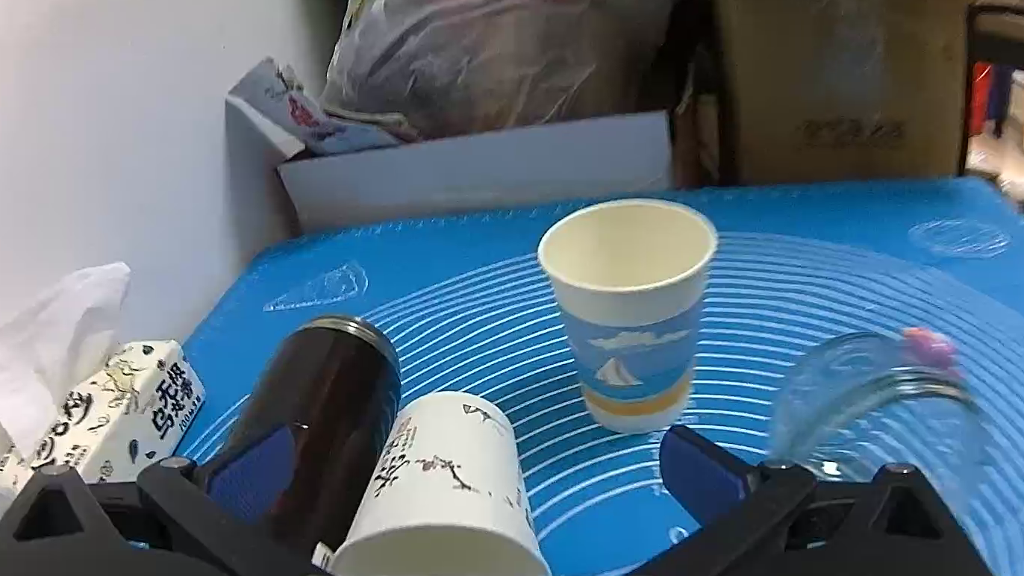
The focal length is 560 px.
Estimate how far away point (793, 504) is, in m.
0.077
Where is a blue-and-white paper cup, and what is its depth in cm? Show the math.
Position in the image: (625, 265)
Opposite edges: (596, 421), (635, 199)
Apparent span = sqrt((635 - 596)^2 + (421 - 199)^2) = 225 px
Physical span ≈ 10.1 cm
Depth = focal length * physical span / apparent span = 560 * 10.1 / 225 = 25.1 cm
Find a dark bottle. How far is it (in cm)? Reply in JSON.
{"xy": [310, 494], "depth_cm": 18.2}
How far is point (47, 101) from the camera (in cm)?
27.9
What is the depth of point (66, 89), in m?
0.294
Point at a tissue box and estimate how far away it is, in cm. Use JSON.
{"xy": [128, 416], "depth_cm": 25.1}
